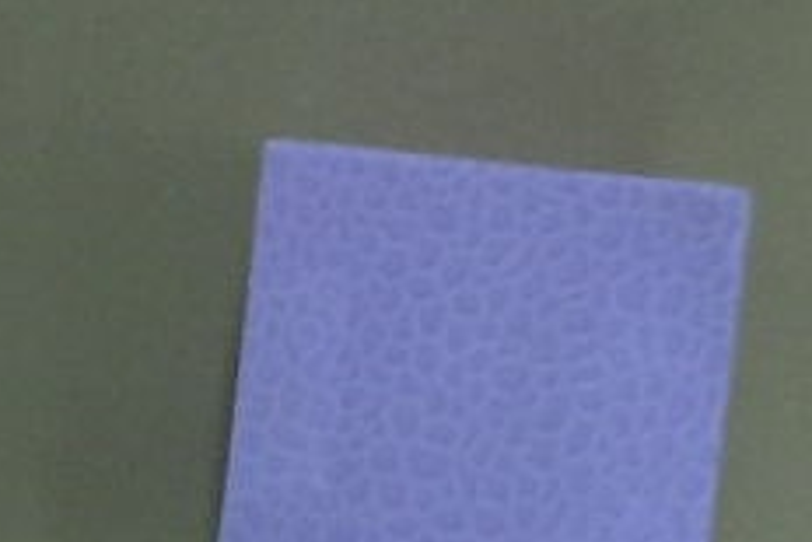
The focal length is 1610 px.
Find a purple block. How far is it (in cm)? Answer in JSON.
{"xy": [488, 347], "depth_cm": 19.8}
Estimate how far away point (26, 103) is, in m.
0.255
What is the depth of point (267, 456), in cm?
19.8
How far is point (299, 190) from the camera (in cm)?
19.7
